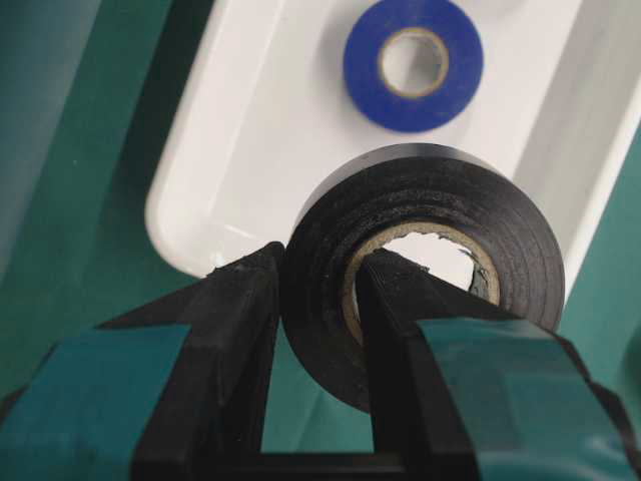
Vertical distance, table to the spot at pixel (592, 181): 0.03 meters
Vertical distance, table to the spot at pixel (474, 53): 0.02 meters
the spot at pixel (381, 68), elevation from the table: 0.02 meters
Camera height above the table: 0.37 meters
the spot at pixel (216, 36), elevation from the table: 0.04 meters
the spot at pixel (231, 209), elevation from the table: 0.00 meters
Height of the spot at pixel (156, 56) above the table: 0.00 meters
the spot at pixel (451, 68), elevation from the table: 0.02 meters
